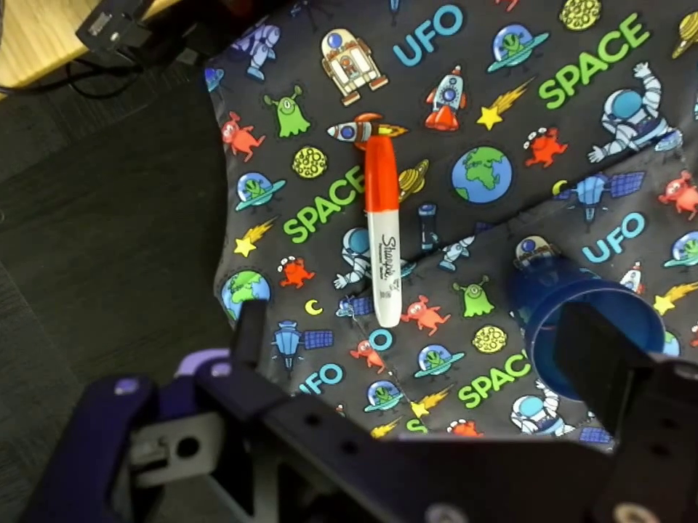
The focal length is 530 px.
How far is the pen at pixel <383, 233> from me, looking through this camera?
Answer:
Maybe 37.3 centimetres.
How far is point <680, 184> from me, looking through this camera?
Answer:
Maybe 37.5 centimetres.
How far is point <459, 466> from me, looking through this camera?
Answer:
Maybe 8.9 centimetres.
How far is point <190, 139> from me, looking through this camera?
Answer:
Maybe 37.2 centimetres.
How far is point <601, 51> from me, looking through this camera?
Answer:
Maybe 35.2 centimetres.
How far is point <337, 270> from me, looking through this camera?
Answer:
Maybe 39.6 centimetres.
